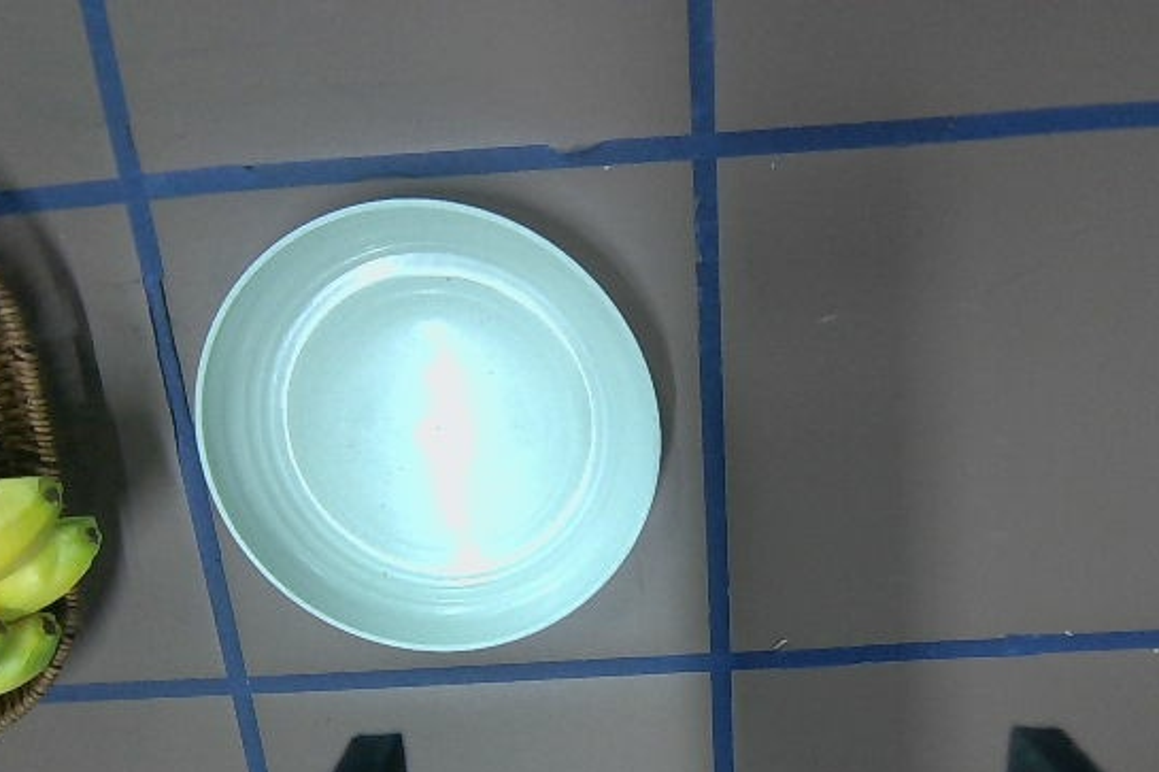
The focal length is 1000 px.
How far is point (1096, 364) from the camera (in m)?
0.43
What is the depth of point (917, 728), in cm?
49.5
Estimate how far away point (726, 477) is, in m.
0.45
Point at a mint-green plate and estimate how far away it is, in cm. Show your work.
Position in the image: (430, 420)
Edges: (198, 425), (658, 425)
Size in pixels = 658 - 198 = 460 px
True size ~ 19.6 cm
Distance = focal length * true size / size in pixels = 1000 * 19.6 / 460 = 42.6 cm
